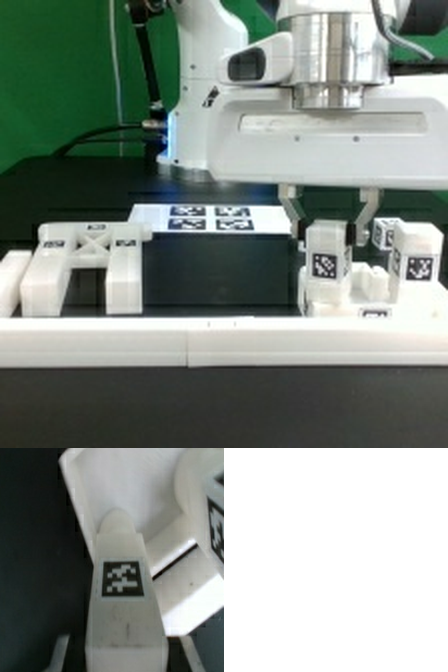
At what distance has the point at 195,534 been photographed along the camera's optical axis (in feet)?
0.409

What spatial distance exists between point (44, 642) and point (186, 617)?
5.27 inches

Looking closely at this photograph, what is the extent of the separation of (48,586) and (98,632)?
0.347 ft

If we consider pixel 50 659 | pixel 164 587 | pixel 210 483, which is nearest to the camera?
pixel 210 483

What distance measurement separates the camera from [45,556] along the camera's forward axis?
150 millimetres

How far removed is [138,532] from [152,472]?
0.099ft

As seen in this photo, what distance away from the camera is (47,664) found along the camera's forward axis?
0.180 metres

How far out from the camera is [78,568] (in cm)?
15.5

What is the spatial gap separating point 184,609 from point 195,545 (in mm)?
35

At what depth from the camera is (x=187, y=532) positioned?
0.433 ft

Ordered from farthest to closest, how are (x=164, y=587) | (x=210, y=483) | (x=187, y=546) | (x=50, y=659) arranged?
(x=50, y=659), (x=164, y=587), (x=187, y=546), (x=210, y=483)

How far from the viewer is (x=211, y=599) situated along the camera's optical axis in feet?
0.458

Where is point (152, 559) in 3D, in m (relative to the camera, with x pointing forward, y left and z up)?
(0.137, -0.033, 0.000)

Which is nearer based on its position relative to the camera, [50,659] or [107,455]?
[107,455]

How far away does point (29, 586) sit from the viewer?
0.156 metres

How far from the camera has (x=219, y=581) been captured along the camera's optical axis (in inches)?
5.35

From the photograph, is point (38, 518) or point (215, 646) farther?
point (215, 646)

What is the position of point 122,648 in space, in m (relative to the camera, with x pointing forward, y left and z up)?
(0.063, -0.004, -0.018)

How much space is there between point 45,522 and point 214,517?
0.122 m

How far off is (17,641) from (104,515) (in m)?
0.111

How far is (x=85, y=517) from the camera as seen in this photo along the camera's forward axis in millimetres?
122

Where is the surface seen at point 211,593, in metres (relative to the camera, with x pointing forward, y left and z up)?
(0.138, -0.079, -0.015)

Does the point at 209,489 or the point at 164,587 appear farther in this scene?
the point at 164,587
